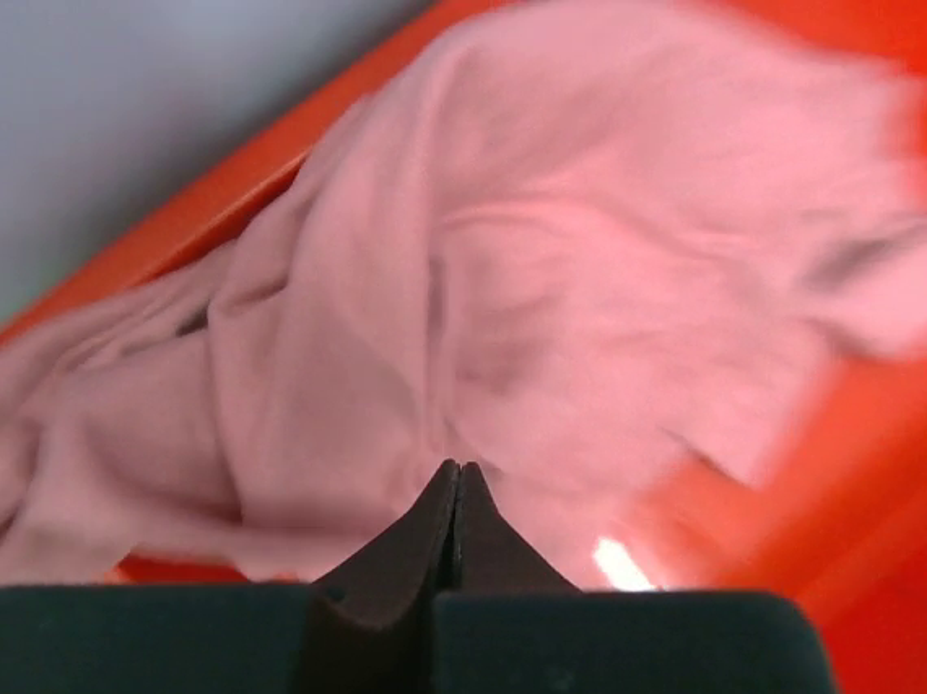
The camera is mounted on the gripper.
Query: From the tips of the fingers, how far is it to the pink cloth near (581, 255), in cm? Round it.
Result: roughly 10 centimeters
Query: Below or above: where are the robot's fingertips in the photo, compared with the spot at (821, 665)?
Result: above
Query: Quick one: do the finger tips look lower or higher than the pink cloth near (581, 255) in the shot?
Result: lower
